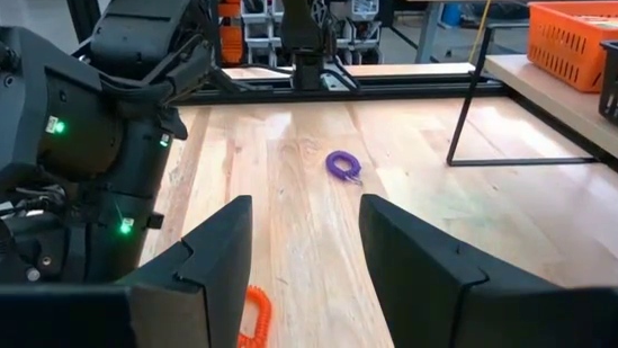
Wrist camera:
I need to know whether the orange bin @ column 572, row 25 is less than 700 mm from the hand's fingertips.
Answer:
Yes
